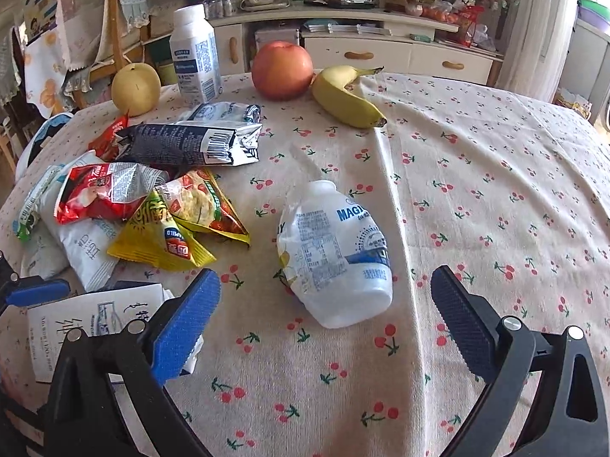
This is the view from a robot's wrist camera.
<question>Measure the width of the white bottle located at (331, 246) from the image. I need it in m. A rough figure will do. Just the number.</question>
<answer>0.06</answer>
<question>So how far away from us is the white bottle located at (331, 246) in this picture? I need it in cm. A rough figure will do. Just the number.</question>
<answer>14</answer>
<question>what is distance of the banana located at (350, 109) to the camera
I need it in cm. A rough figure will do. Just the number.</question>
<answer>25</answer>
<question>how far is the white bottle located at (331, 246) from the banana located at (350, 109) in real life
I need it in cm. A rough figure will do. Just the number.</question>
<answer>16</answer>
